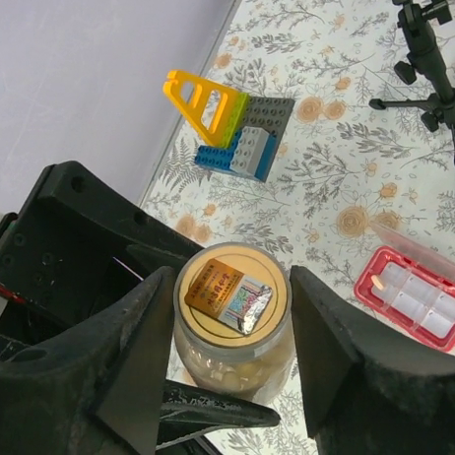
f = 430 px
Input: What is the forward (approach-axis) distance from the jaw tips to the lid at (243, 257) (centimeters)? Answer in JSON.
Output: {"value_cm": 0.6}
